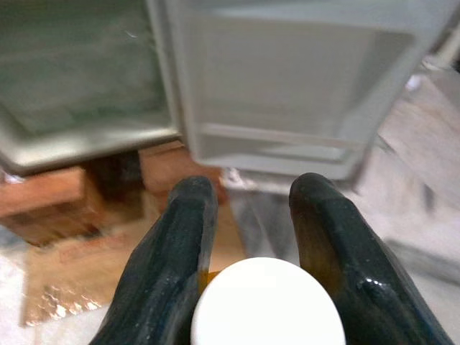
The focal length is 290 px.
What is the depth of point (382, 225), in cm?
89.3
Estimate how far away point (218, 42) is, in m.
0.447
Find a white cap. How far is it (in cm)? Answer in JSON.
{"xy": [267, 302], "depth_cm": 5.8}
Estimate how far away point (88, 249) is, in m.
0.826
